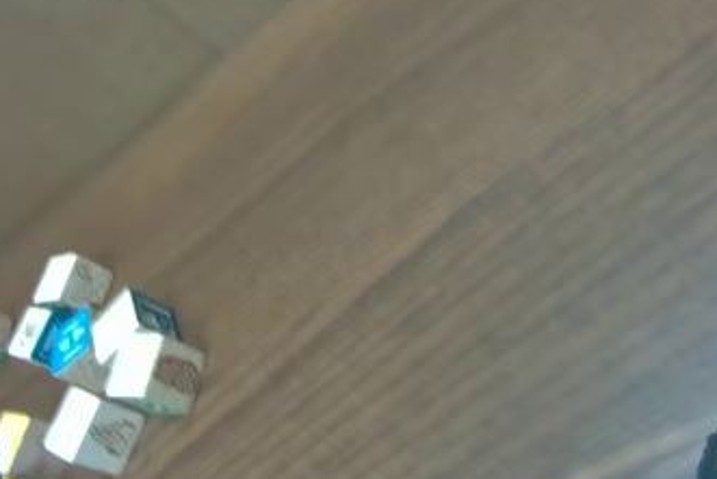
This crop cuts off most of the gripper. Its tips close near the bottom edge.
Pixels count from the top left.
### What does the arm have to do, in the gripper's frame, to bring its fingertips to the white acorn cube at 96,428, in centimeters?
Move the gripper 13.0 cm left, 16.6 cm down and 18.5 cm forward.

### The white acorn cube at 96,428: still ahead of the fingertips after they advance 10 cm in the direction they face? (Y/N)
Y

